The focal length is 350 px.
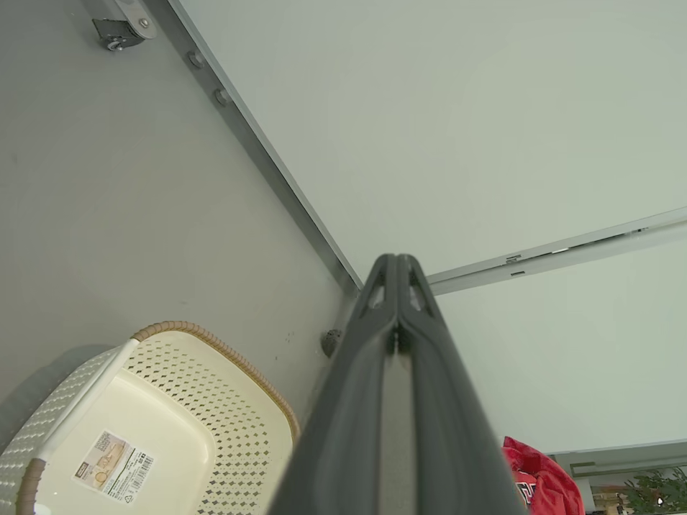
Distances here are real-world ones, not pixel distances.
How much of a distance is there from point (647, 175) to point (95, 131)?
981 millimetres

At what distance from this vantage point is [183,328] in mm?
416

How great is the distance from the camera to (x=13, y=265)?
17.09 inches

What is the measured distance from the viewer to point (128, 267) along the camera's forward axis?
54.7 centimetres

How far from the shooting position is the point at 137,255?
56.2cm

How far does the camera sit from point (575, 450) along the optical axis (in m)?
1.287

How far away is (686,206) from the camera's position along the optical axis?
63.8cm

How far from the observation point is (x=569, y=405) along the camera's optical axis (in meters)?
1.120

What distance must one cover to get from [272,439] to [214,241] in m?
0.363

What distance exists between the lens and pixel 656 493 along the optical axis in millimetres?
3709

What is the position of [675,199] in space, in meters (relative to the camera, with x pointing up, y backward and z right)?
(0.120, -0.637, 0.688)

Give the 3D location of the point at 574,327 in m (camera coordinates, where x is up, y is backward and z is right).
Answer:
(-0.196, -0.907, 0.639)

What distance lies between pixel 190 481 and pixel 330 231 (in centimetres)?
56.4

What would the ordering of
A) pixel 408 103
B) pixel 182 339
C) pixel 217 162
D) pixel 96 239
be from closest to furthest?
pixel 182 339 → pixel 96 239 → pixel 408 103 → pixel 217 162

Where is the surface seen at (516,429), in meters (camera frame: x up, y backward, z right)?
(-0.653, -1.269, 0.654)

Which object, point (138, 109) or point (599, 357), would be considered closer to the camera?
point (138, 109)

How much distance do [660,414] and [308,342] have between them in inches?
47.82

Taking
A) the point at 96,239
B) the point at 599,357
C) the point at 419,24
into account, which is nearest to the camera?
the point at 96,239

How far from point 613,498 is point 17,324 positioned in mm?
5862

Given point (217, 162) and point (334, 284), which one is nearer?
point (217, 162)

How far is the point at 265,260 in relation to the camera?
2.608ft

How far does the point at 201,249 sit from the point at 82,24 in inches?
15.78

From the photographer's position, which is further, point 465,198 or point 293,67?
point 465,198
